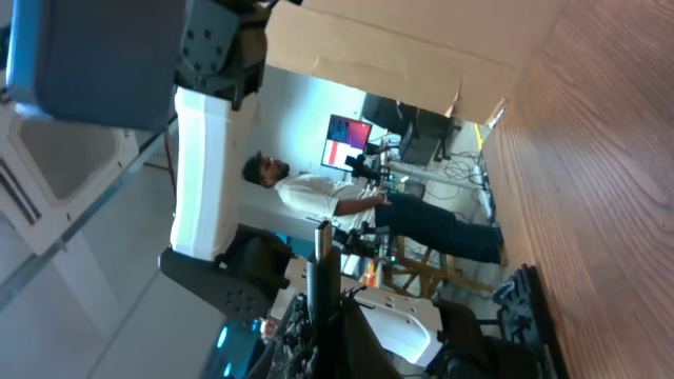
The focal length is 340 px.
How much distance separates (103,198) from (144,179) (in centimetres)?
81.2

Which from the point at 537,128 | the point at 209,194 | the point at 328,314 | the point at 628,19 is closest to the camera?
the point at 328,314

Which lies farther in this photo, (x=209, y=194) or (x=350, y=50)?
(x=350, y=50)

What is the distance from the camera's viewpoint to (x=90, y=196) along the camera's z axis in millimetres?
2363

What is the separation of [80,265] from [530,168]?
136.40 inches

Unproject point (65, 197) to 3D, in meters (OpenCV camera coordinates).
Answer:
(-1.677, 0.058, 2.119)

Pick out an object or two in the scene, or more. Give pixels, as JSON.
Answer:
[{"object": "seated person", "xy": [317, 192]}]

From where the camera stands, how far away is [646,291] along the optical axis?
33.5 cm

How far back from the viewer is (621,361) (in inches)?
13.36

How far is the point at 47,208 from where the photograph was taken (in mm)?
2002

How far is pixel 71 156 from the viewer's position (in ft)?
6.675

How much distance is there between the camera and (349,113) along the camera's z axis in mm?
3920

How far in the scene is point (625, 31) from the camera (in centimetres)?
46.3

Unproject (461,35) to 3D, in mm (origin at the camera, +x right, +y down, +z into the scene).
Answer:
(269, -322, 715)

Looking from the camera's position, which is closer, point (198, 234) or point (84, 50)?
point (84, 50)

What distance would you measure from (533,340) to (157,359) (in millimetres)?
4369

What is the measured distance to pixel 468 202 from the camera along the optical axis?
3113mm

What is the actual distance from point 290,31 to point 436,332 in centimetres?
68.0
